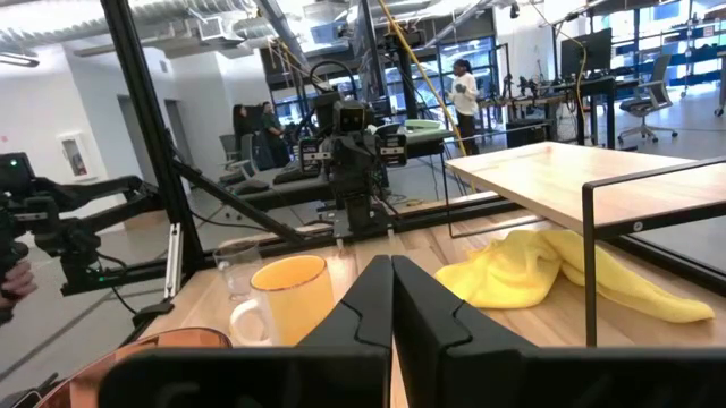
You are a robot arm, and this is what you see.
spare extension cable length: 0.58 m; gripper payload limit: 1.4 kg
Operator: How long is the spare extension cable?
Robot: 0.58 m
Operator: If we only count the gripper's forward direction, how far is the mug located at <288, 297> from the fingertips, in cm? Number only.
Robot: 22.2
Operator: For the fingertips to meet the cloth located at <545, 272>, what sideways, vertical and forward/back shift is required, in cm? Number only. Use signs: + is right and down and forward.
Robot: +21.9, +18.3, +30.4
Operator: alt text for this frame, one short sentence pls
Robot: A black gripper points over a wooden tabletop holding a mug and a yellow cloth, with robot arms and an open office behind.
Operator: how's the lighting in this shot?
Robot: It's bright overall, with strong daylight coming through the windows at the back.
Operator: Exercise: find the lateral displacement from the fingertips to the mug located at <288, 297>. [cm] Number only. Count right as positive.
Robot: -8.3
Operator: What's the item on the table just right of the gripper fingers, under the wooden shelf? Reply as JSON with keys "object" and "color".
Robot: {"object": "cloth", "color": "yellow"}
